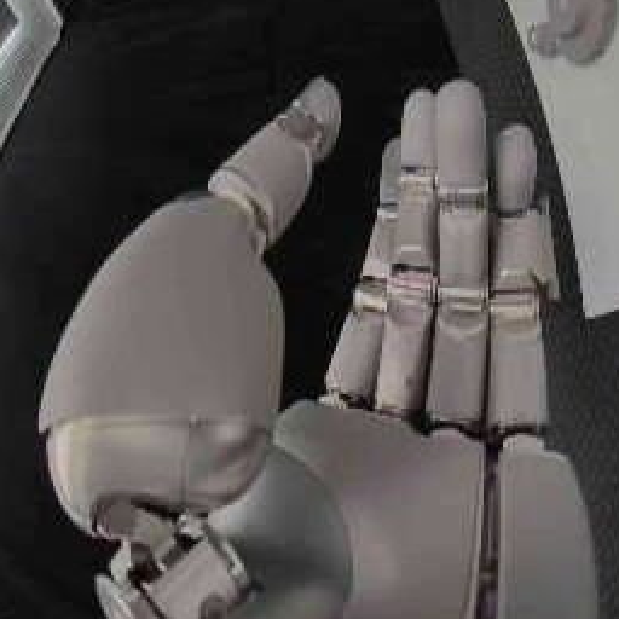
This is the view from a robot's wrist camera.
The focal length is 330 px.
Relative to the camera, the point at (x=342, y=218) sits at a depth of 66 cm.
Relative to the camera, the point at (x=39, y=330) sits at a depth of 85 cm.
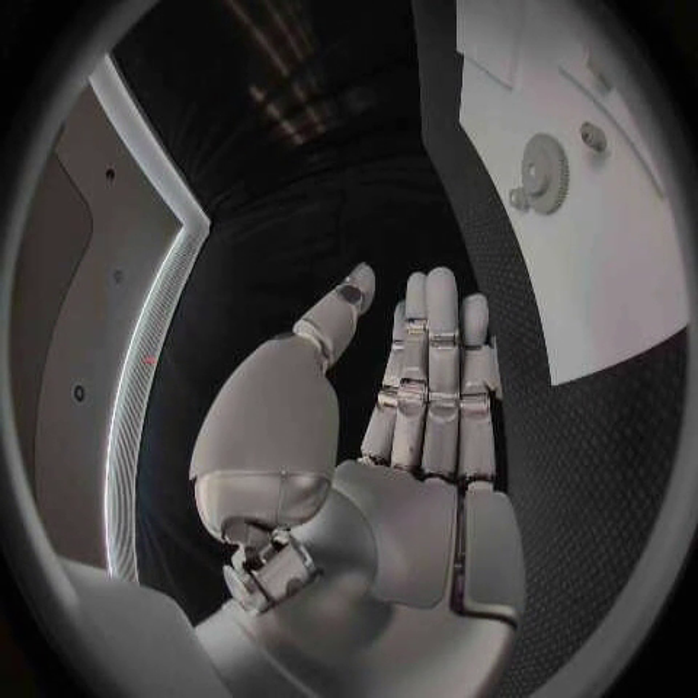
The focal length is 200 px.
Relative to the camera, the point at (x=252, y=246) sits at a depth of 108 cm.
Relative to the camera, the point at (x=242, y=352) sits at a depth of 87 cm.
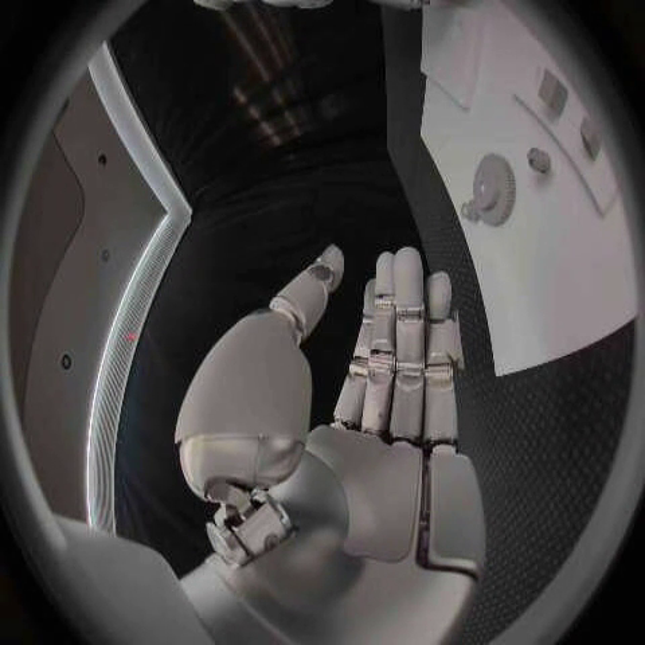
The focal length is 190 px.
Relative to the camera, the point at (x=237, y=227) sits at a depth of 110 cm.
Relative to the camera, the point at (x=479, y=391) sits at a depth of 19 cm.
